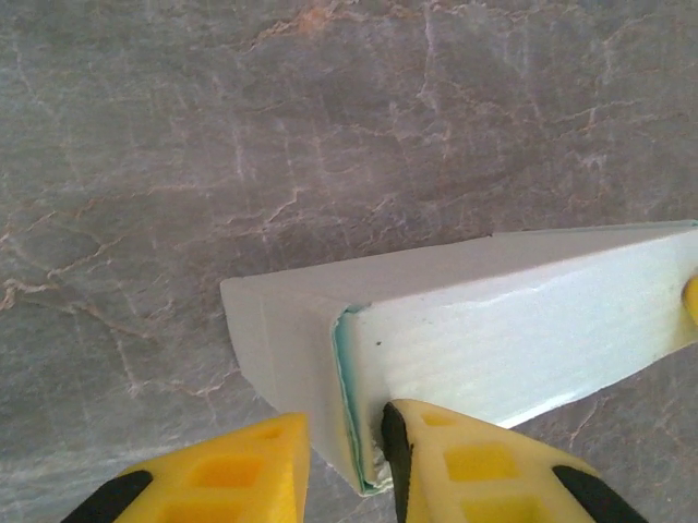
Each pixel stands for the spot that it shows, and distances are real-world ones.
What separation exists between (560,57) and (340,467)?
265 mm

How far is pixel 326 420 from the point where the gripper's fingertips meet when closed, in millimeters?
7

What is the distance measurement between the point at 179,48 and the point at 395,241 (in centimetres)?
12.2

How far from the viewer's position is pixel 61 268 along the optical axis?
0.146m

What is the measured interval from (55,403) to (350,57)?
0.590 ft

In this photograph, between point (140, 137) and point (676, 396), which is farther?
point (676, 396)

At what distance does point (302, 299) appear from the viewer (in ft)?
0.343

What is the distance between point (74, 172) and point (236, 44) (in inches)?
3.02

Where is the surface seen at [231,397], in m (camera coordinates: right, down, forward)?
(-0.047, 0.057, 0.180)

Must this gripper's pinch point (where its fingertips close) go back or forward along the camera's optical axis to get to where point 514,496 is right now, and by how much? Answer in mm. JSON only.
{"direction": "back", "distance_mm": 36}

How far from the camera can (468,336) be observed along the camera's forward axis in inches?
3.91

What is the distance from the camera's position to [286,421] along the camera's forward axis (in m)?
0.082

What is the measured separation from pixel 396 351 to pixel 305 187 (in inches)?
4.40

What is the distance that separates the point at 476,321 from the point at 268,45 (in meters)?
0.138

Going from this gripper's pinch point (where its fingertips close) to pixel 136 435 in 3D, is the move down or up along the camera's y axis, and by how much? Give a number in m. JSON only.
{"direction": "down", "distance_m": 0.032}

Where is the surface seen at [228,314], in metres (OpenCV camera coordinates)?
(-0.045, 0.020, 0.167)

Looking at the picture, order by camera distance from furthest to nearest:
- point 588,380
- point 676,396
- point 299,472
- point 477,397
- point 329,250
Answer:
point 676,396, point 329,250, point 588,380, point 477,397, point 299,472

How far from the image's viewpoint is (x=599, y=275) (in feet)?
0.397

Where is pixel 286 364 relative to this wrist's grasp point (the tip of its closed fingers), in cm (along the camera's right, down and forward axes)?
(-1.7, -0.7, 2.5)

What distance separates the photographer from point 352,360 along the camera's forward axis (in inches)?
3.40

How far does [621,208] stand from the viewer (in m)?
0.300

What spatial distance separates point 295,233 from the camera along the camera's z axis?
0.185 m

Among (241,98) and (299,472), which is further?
(241,98)

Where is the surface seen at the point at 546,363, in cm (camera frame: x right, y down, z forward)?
(5.4, 2.7, 11.4)

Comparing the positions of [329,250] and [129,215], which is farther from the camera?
[329,250]

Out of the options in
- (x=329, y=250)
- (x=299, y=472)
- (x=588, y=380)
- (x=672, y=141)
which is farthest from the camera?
(x=672, y=141)

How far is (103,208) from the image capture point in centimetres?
15.0
